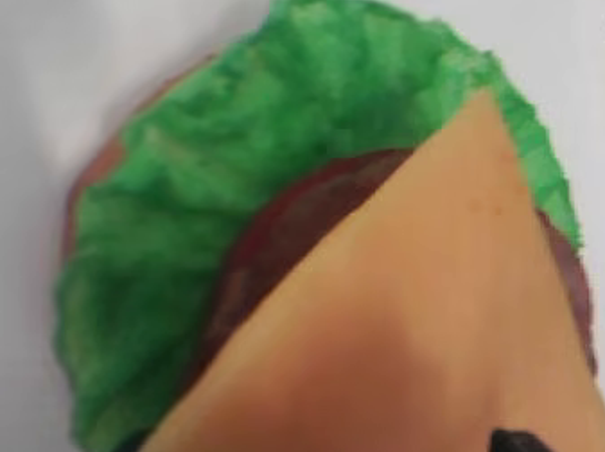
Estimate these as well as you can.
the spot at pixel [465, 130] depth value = 12.6 centimeters.
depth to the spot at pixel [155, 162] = 13.8 centimeters.
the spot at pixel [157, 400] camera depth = 13.8 centimeters.
